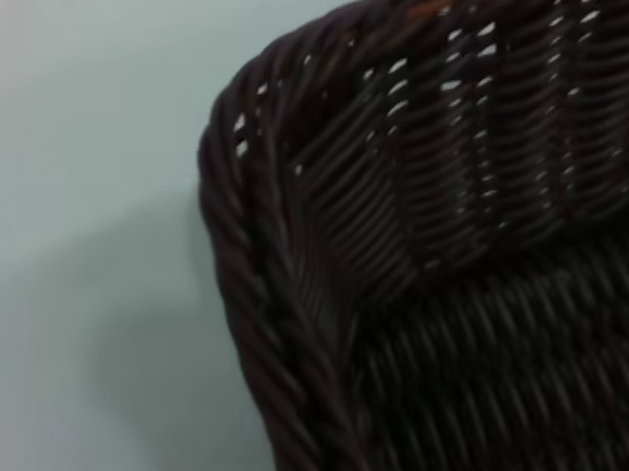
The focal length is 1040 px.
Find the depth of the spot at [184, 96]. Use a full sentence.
From where the picture was taken, the spot at [184, 96] is about 48.4 cm away.
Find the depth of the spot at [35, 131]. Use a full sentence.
From where the picture was taken, the spot at [35, 131] is about 48.1 cm away.
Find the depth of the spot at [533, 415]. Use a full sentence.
From where the picture was taken, the spot at [533, 415] is about 40.5 cm away.
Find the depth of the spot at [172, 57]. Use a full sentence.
From where the picture was taken, the spot at [172, 57] is about 49.4 cm away.
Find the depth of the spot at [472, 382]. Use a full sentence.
From where the picture was taken, the spot at [472, 382] is about 41.3 cm away.
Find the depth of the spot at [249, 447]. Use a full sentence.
From where the picture was taken, the spot at [249, 447] is about 41.4 cm away.
